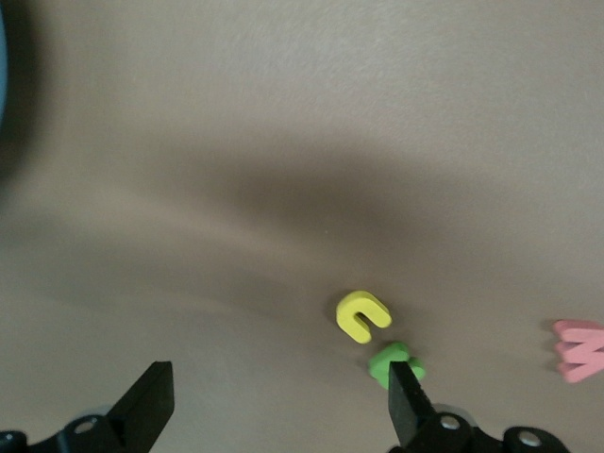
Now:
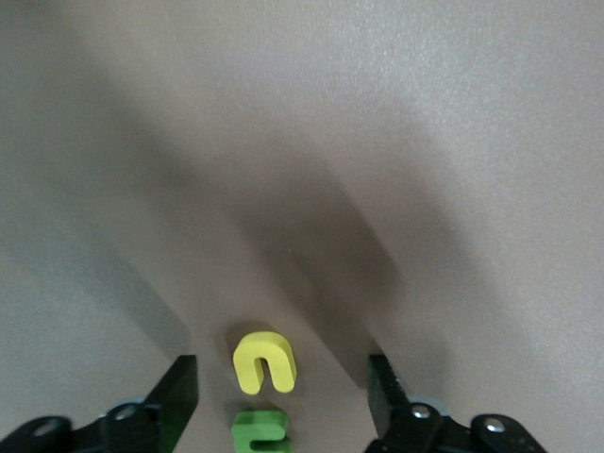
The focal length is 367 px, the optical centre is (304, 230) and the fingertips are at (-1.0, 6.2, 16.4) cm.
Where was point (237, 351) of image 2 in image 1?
[338, 318]
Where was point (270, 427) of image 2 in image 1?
[396, 355]
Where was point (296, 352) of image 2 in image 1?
[379, 295]
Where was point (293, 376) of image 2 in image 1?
[386, 312]
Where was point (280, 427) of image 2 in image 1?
[403, 352]
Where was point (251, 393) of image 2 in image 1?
[366, 341]
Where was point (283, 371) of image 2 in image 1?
[377, 312]
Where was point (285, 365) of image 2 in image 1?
[376, 308]
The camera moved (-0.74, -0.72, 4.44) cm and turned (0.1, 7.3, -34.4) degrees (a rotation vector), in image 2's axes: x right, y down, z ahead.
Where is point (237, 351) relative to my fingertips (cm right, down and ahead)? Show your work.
Same point in image 1: (338, 318)
Lens distortion: small
With the camera's turn undone = (338, 318) rotated by (-0.1, -7.3, 34.4) degrees = (238, 309)
Parallax in y = 309 - 351 = -42 px
Pixels from centre = 309 - 230 = 79 px
Depth = (focal length · move down - pixels from centre · move ahead) / parallax = (367 · (-0.72) - 79 · 4.44) / (-42) = (-264.24 - 350.76) / (-42) = -615 / (-42) = 14.6 cm
Right of the camera = (x - centre x) · depth / focal length = (237 - 304) · 14.6 / 367 = -2.7 cm
Down from the camera = (y - centre y) · depth / focal length = (351 - 230) · 14.6 / 367 = 4.8 cm
Offset = (right, down, depth) - fingertips = (-2.7, 4.8, 14.6) - (-1.0, 6.2, 16.4) = (-1.7, -1.4, -1.8) cm
Would closing now pinch that exact spot? maybe
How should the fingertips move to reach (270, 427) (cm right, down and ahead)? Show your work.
Same point in image 1: (396, 355)
Lens distortion: small
With the camera's turn undone = (396, 355) rotated by (-0.1, -7.3, 34.4) degrees = (265, 371)
Parallax in y = 371 - 427 = -56 px
Pixels from centre = 371 - 230 = 141 px
Depth = (focal length · move down - pixels from centre · move ahead) / parallax = (367 · (-0.72) - 141 · 4.44) / (-56) = (-264.24 - 626.04) / (-56) = -890.28 / (-56) = 15.9 cm
Right of the camera = (x - centre x) · depth / focal length = (270 - 304) · 15.9 / 367 = -1.5 cm
Down from the camera = (y - centre y) · depth / focal length = (427 - 230) · 15.9 / 367 = 8.5 cm
Offset = (right, down, depth) - fingertips = (-1.5, 8.5, 15.9) - (-1.0, 6.2, 16.4) = (-0.5, 2.3, -0.5) cm
Would closing now pinch that exact spot? no
